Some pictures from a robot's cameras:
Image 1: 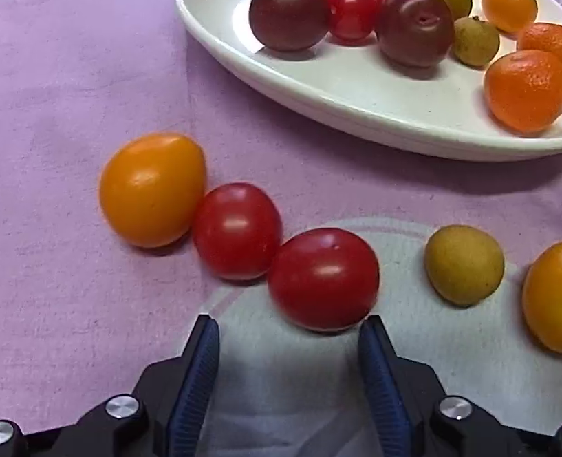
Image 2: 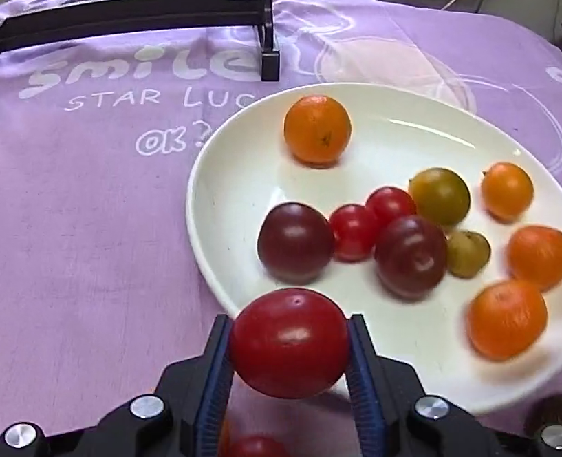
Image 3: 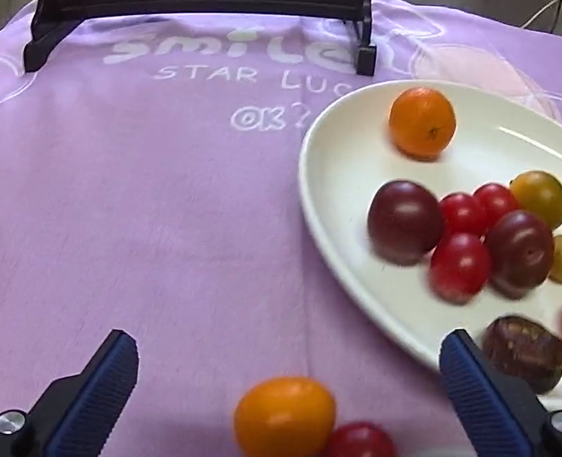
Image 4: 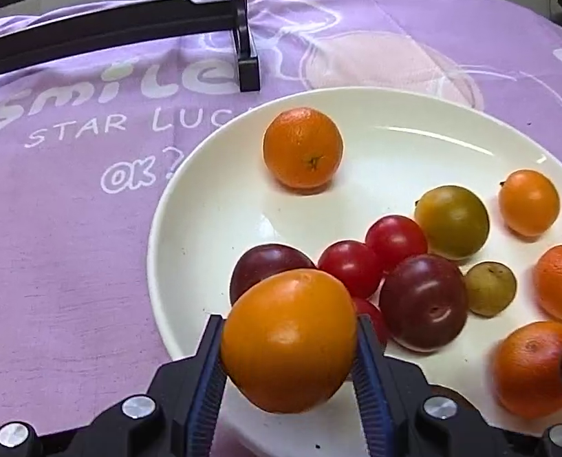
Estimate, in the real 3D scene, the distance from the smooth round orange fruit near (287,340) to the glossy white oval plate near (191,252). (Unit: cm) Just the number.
12
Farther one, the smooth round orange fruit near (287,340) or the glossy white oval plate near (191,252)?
glossy white oval plate
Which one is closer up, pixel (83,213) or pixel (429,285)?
pixel (429,285)
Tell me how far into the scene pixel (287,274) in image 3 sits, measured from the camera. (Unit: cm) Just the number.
21
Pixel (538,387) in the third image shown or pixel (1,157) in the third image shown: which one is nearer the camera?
pixel (538,387) in the third image shown
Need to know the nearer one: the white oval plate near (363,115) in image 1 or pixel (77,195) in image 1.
white oval plate near (363,115) in image 1
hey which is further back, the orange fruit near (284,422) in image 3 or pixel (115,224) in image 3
pixel (115,224) in image 3
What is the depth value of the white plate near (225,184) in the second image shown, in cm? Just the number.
25
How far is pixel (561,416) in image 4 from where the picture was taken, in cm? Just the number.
14
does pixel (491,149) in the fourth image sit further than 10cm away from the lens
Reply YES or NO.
YES
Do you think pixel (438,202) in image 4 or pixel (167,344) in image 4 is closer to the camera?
pixel (167,344) in image 4
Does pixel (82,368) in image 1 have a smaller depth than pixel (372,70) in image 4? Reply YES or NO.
YES
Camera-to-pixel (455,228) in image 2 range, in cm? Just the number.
26
